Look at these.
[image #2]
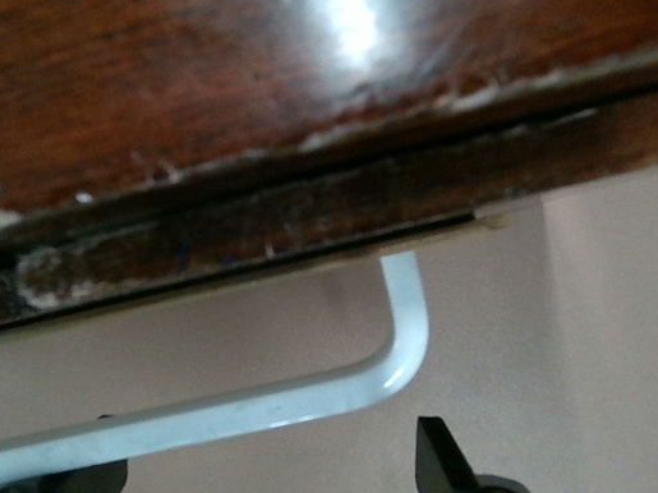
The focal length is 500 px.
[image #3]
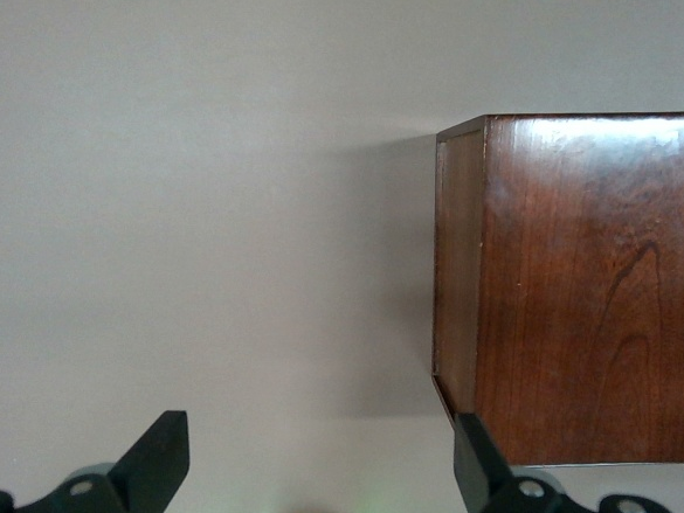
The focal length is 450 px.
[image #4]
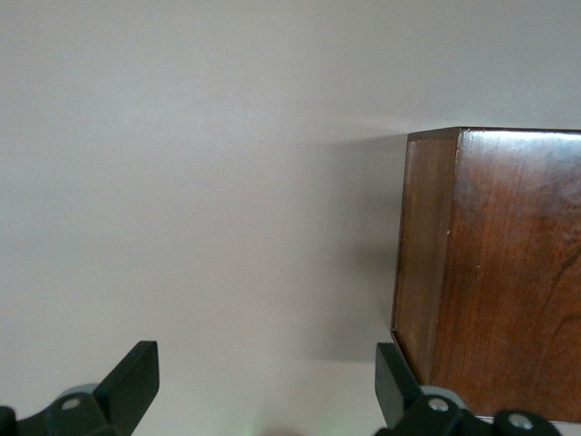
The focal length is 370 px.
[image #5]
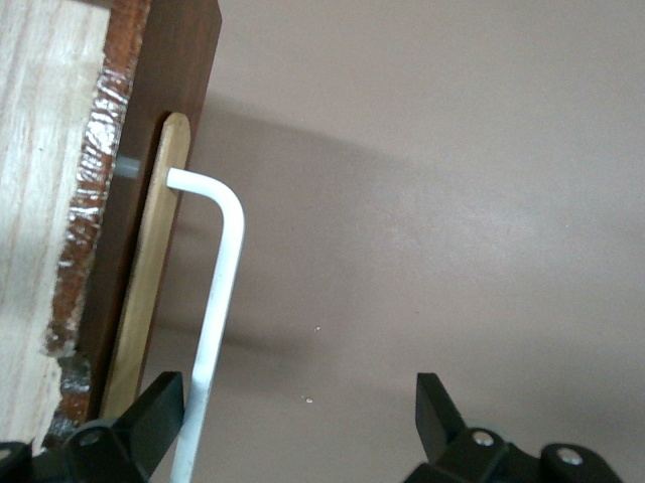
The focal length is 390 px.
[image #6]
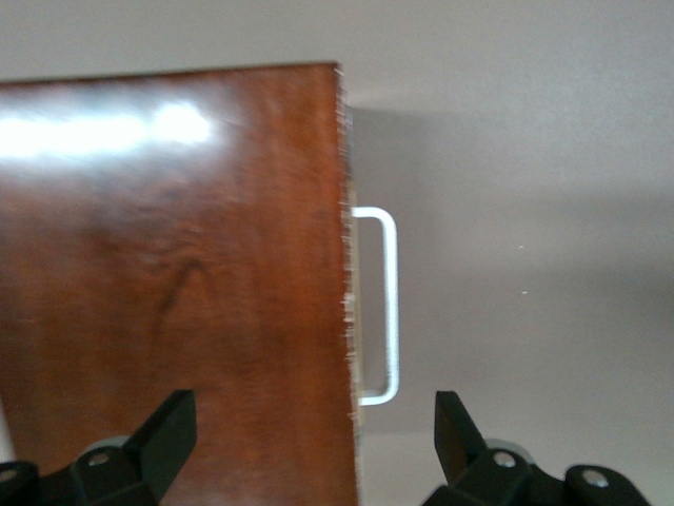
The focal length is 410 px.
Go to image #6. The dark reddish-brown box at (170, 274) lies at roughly 26.4cm from the camera.
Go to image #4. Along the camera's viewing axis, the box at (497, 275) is 41.0cm out.
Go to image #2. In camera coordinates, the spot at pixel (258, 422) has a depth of 10.3cm.
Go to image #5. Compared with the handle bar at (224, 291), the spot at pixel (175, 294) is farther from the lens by 14.7cm.
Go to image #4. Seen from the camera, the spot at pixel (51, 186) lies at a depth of 63.9cm.
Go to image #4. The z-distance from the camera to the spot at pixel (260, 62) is 58.4cm.
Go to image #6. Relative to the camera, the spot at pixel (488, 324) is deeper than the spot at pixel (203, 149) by 24.8cm.
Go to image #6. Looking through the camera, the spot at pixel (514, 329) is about 49.4cm away.
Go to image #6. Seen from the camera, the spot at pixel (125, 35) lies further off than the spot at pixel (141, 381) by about 14.6cm.
